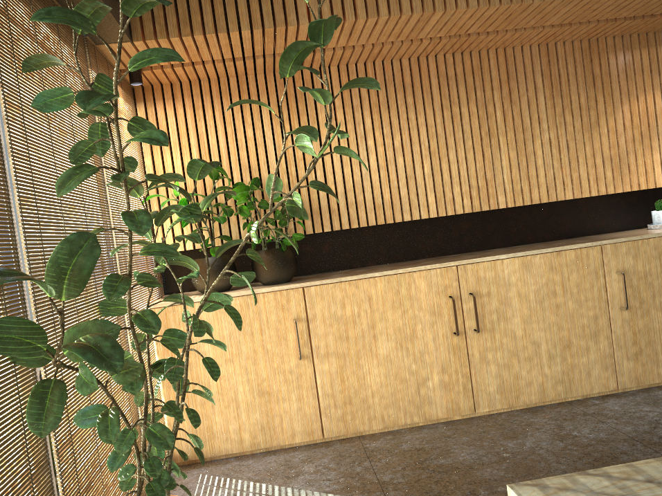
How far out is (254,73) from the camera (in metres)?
5.50

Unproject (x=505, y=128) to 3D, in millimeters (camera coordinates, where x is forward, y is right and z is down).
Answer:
(5577, 1581, -1087)

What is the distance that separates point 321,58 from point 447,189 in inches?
117

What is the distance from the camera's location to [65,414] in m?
2.66

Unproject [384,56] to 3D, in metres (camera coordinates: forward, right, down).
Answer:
(5.26, 0.46, -1.64)

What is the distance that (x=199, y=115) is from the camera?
526 centimetres

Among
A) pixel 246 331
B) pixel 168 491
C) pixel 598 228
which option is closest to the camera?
pixel 168 491

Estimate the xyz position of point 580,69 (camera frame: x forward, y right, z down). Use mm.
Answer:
(5591, 2271, -1625)

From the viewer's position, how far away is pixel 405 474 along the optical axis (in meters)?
3.99

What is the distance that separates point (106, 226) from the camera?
377 centimetres

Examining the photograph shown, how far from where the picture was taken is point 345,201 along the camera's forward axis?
5397 millimetres

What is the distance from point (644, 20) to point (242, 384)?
4510 millimetres

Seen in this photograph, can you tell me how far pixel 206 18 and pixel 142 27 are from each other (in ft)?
1.46

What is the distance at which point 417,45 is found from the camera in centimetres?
506

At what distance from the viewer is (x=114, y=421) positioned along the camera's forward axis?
2.45 m

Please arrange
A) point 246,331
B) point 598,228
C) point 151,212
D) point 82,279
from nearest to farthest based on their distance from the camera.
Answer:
point 82,279
point 151,212
point 246,331
point 598,228

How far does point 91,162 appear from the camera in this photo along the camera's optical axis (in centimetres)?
361

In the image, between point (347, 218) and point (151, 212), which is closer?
point (151, 212)

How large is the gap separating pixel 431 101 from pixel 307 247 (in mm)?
1770

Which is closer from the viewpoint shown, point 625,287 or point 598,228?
point 625,287

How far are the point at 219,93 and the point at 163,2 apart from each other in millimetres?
3372

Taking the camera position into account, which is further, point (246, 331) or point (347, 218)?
point (347, 218)

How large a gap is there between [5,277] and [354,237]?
13.2 feet
